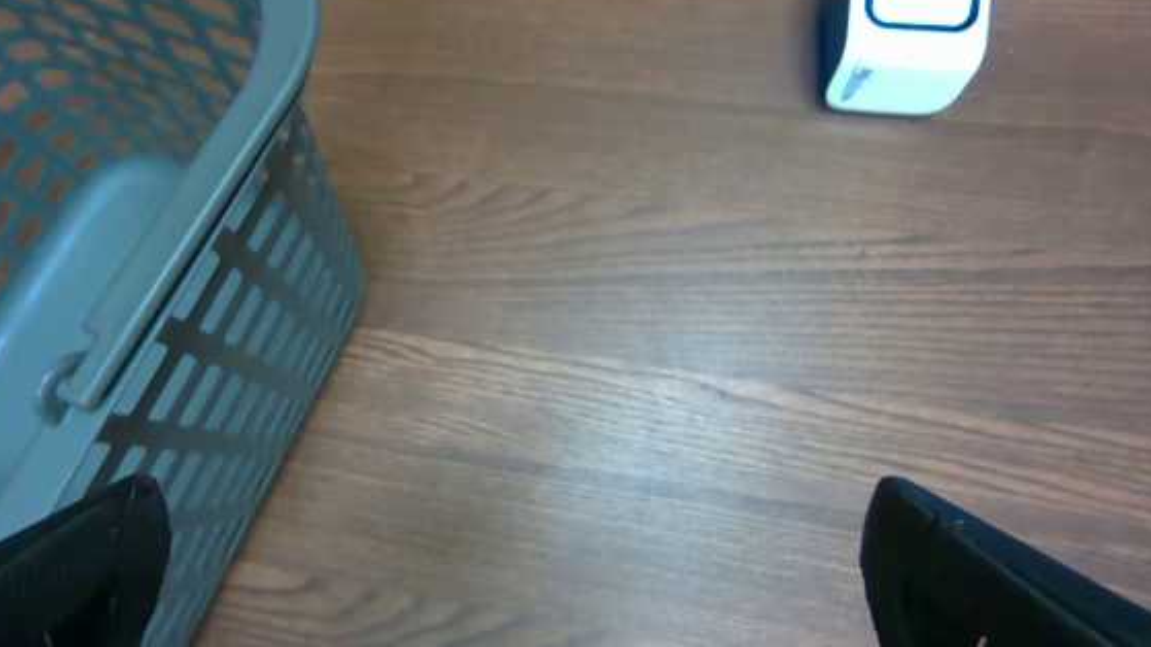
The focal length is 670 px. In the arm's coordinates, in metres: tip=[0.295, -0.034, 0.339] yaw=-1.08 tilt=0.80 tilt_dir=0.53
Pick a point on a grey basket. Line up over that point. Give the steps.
Grey basket: at (23, 62)
Spot straight below the gripper: (521, 515)
Gap right in the picture ≈ -0.294 m
Gap up in the picture ≈ 0.249 m
Picture right, in the arm's axes = (cos(yaw), sin(yaw)) = (cos(-1.08), sin(-1.08)) = (0.471, -0.882)
Picture up, in the arm's axes = (-sin(yaw), cos(yaw)) = (0.882, 0.471)
Move = gap right × picture right + gap up × picture up = -0.294 × (0.471, -0.882) + 0.249 × (0.882, 0.471) = (0.081, 0.377) m
New position = tip + move = (0.295, -0.034) + (0.081, 0.377) = (0.376, 0.343) m
Length of the move = √(0.081² + 0.377²) = 0.386 m
Lined up to begin with (within 0.02 m)? 0.386 ≥ 0.02, so no
